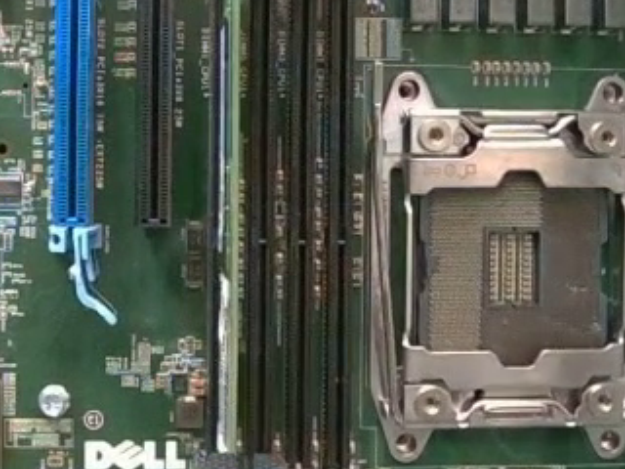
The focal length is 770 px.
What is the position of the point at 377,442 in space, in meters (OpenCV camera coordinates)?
(0.017, 0.056, 0.215)

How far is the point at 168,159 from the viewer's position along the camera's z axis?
0.196 meters

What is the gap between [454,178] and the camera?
0.205 m

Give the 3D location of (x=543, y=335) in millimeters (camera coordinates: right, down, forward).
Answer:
(61, 27, 219)

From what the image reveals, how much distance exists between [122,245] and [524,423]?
4.60 inches

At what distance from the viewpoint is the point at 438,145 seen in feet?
0.679

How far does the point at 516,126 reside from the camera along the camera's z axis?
0.212 m

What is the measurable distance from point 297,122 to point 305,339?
57 mm

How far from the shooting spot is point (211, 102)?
20.0 centimetres

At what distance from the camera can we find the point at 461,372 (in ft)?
0.696

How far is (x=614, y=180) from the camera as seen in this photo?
21.4 cm

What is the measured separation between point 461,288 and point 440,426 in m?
0.037

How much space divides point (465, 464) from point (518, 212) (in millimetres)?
70

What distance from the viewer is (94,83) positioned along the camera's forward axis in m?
0.195

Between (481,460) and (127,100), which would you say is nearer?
(127,100)

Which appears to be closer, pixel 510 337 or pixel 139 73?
pixel 139 73

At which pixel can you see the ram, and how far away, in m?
(223, 202), 0.196 m
